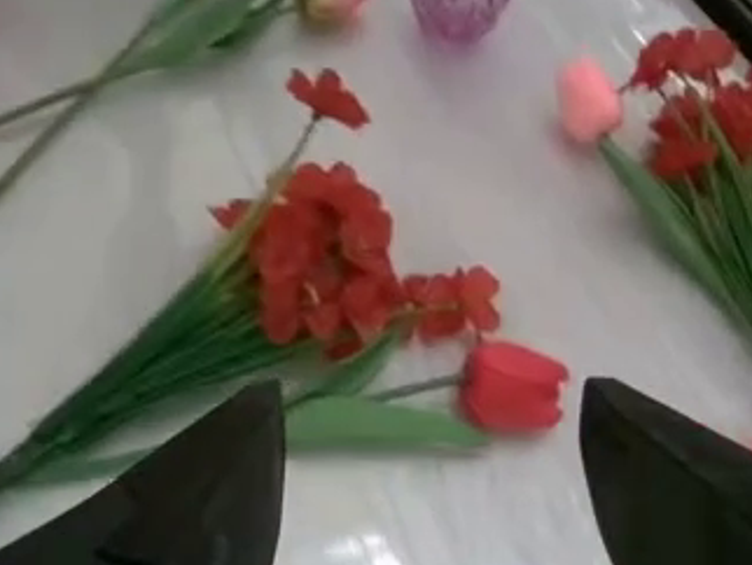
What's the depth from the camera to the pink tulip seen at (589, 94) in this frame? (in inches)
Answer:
Approximately 16.3 inches.
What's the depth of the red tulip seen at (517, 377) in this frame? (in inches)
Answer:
Approximately 12.3 inches.
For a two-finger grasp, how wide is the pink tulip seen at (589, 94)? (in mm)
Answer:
Just about 32 millimetres.
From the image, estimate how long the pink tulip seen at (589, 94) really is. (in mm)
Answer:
Approximately 45 millimetres.
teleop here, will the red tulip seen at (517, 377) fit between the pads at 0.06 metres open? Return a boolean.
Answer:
True
